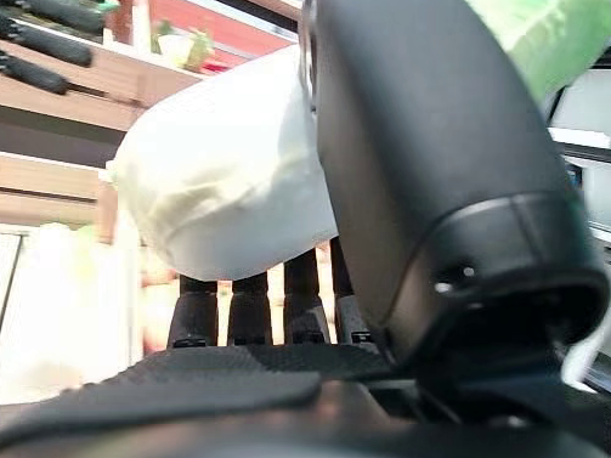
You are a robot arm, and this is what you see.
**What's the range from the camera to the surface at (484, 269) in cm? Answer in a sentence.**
From the lens, the surface at (484, 269) is about 5.1 centimeters away.

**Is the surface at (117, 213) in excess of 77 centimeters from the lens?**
No

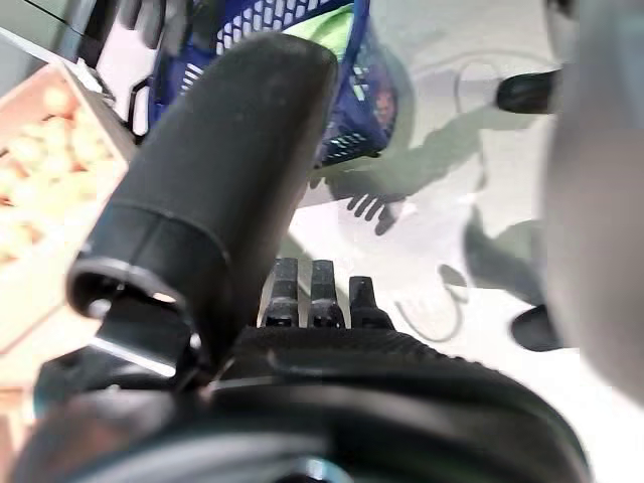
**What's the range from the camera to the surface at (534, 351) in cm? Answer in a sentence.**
From the lens, the surface at (534, 351) is about 50.2 centimeters away.

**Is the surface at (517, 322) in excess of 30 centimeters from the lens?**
Yes

